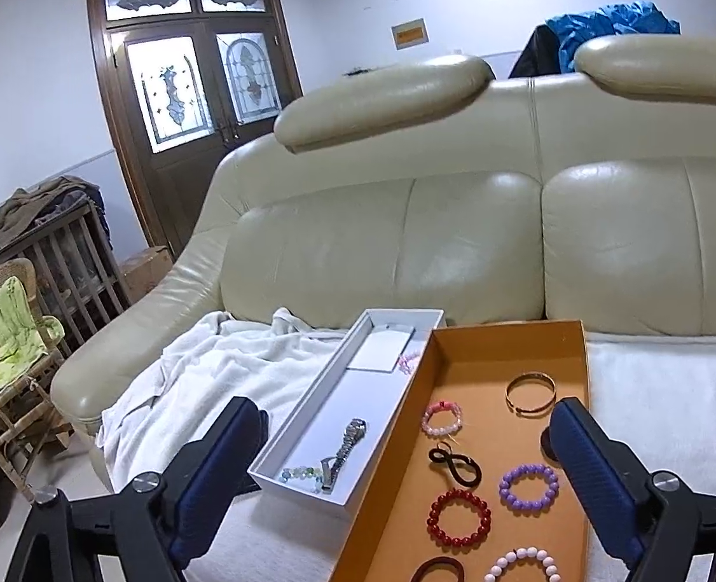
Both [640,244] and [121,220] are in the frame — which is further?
[121,220]

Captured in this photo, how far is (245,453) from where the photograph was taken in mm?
108

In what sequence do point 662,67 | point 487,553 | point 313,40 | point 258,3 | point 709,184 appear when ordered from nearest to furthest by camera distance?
point 487,553
point 709,184
point 662,67
point 258,3
point 313,40

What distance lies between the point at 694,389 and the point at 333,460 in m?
0.450

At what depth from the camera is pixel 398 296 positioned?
0.652 meters

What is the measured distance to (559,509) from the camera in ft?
0.936

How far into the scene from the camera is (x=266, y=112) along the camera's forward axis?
11.800 ft

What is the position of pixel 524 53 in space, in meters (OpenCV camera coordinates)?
(0.437, -0.658, 0.855)

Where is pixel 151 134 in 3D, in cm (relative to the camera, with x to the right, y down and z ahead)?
(-163.9, -120.1, 257.2)

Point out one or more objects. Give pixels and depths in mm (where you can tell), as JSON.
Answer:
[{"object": "pale bead bracelet", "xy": [522, 581]}, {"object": "watch", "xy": [349, 440], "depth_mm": 450}, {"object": "red bracelet", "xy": [458, 516]}, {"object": "gold bangle", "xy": [531, 386]}, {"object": "pink bracelet", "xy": [441, 418]}, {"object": "purple bracelet", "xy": [528, 488]}]

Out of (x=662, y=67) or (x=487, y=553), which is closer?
(x=487, y=553)

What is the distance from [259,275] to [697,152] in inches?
35.25

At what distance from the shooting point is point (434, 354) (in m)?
0.506

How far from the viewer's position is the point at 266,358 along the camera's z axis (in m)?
0.667

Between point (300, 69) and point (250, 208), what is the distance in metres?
3.697

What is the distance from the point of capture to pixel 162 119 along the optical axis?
2.640 metres

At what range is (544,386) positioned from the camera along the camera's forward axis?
423 mm

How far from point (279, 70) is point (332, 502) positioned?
4240 mm
